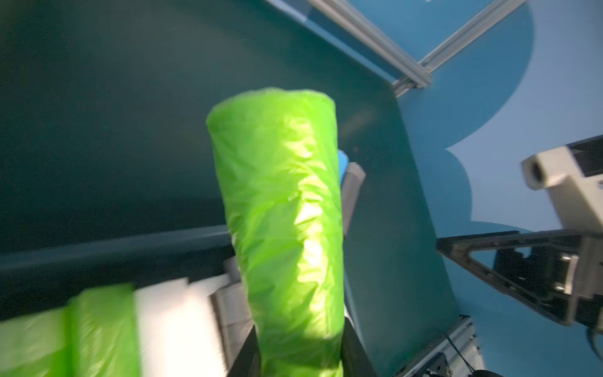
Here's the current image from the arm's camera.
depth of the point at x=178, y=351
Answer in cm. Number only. 17.7
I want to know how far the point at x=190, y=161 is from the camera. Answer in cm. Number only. 26.4
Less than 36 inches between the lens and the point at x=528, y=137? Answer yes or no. Yes.
